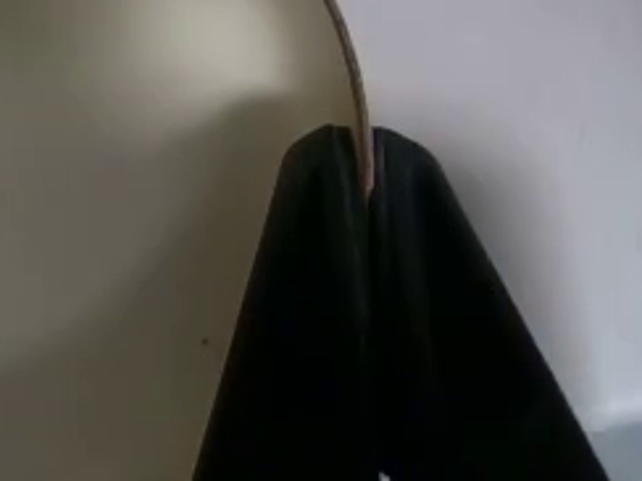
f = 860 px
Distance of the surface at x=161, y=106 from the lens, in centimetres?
16.5cm

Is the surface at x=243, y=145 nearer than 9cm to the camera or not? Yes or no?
No

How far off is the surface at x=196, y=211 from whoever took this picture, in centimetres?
16.5cm

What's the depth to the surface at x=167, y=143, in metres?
0.166m

